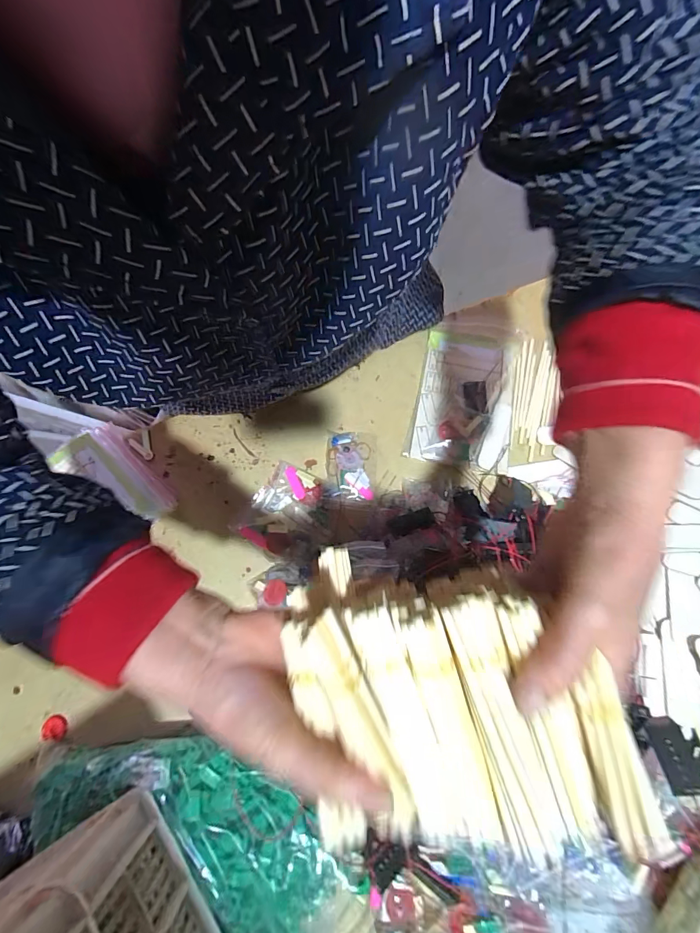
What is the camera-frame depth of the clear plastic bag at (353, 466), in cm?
57.9
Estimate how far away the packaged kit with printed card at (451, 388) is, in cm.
60.3
